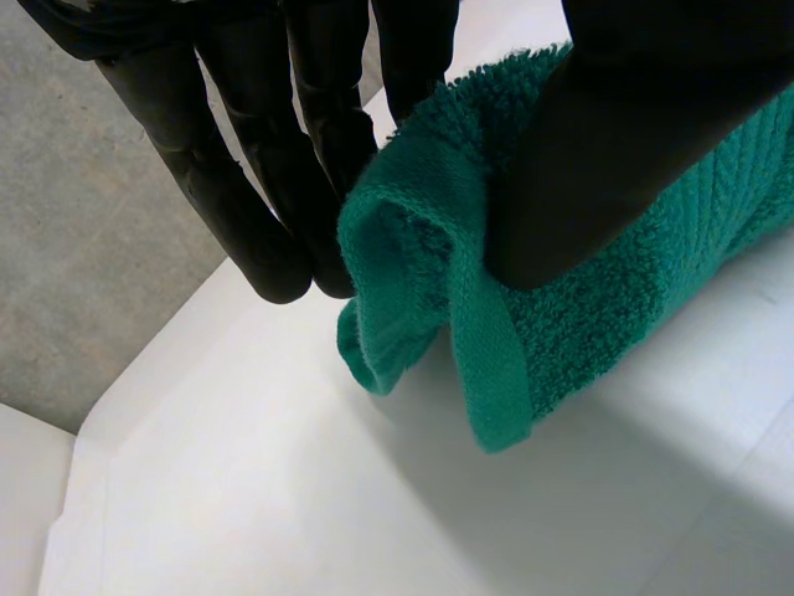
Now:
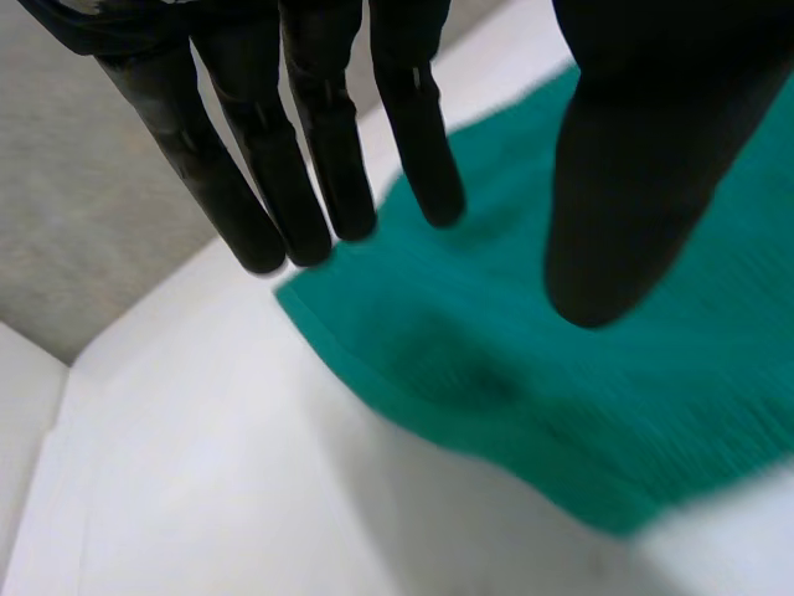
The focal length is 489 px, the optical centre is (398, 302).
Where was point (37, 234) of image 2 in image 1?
[17, 297]
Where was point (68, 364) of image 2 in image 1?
[74, 433]
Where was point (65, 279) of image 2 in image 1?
[55, 342]
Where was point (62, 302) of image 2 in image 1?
[57, 366]
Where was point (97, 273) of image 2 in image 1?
[90, 330]
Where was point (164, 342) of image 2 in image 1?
[169, 401]
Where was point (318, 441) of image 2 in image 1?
[366, 534]
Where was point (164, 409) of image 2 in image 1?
[175, 488]
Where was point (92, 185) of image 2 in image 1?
[69, 235]
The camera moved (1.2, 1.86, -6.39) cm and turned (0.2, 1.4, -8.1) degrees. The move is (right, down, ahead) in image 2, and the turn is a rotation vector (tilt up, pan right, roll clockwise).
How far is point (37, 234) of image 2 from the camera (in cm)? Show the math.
Same point in image 1: (17, 297)
Lens distortion: small
Corrected for the turn = (17, 297) rotated by (-0.2, -1.4, 8.1) degrees = (2, 243)
Shift in x = 2 - 37 = -35 px
Pixels from centre = 2 - 398 = -396 px
Depth = (focal length × move right - pixels from centre × move ahead) / shift = (489 × 1.2 - (-396) × (-6.39)) / (-35) = (586.8 - 2530.44) / (-35) = -1943.64 / (-35) = 55.5 cm
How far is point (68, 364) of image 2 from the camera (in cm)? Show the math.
Same point in image 1: (74, 433)
Lens distortion: small
Corrected for the turn = (74, 433) rotated by (-0.2, -1.4, 8.1) degrees = (41, 388)
Shift in x = 41 - 68 = -27 px
Pixels from centre = 41 - 398 = -357 px
Depth = (focal length × move right - pixels from centre × move ahead) / shift = (489 × 1.2 - (-357) × (-6.39)) / (-27) = (586.8 - 2281.23) / (-27) = -1694.43 / (-27) = 62.8 cm
